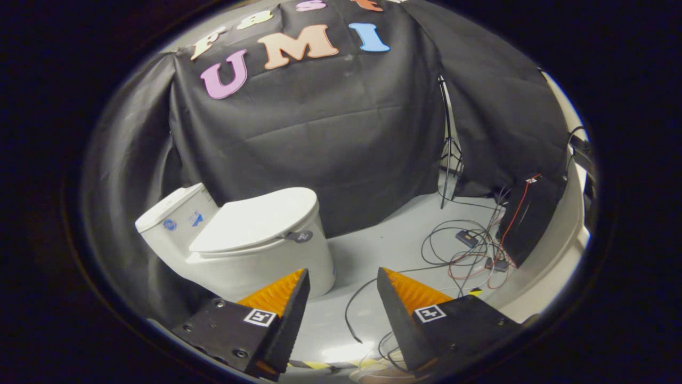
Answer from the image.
Depth-wise, how much farther is point (432, 250) than point (400, 296)? Report lengths in cm. No need to be exact. Just the number.
49
Looking at this photo, what's the depth of the draped black cloth wall seen at (331, 133)? Report lengths in cm. No need to be exact. Just the number.
71
distance camera the thin black tripod stand seen at (449, 143)
Report lengths in cm. No need to be exact. Just the number.
75
How far back from the lens is point (471, 237)? Report lengths in cm. No need to be exact. Just the number.
56
How far is the thin black tripod stand seen at (449, 143) located from the draped black cloth wall seen at (331, 133)? Report lengths in cm. No need to be exact. Just the number.
62
Report the point-to-point distance between point (368, 70) and point (471, 237). Report lengths in cm. No need to be exact. Just the number.
96
